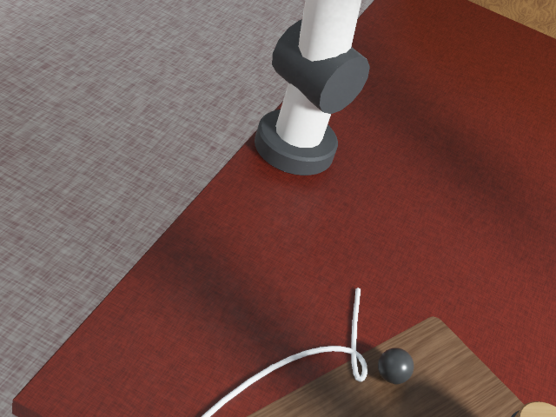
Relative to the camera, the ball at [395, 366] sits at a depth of 0.98 meters.
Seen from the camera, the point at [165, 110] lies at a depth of 2.46 meters.
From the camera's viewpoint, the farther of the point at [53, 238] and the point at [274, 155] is the point at [53, 238].
